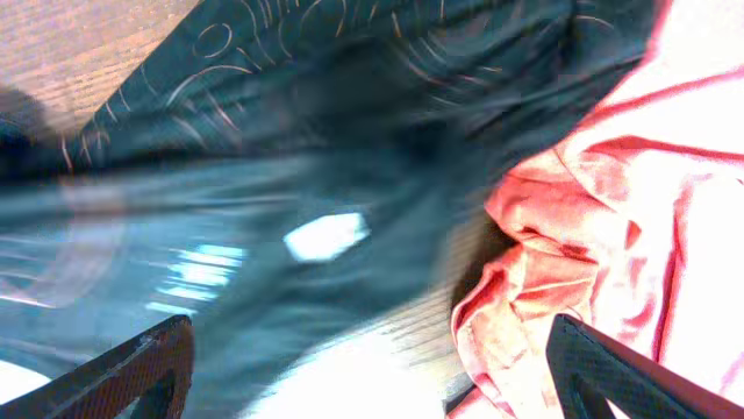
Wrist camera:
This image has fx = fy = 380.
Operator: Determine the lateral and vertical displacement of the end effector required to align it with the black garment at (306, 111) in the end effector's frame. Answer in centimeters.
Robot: You'd move 4.6 centimeters left and 2.2 centimeters up.
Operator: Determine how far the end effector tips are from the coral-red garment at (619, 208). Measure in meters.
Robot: It's 0.246 meters.
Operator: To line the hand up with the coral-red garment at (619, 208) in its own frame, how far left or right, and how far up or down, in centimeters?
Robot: Go 17.5 centimeters right and 3.9 centimeters down.
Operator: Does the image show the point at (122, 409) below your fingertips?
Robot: Yes.
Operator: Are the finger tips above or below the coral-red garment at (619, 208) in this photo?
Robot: In the photo, the finger tips are below the coral-red garment at (619, 208).
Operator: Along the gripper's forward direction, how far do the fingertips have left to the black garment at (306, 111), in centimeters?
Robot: Approx. 20.3 centimeters.
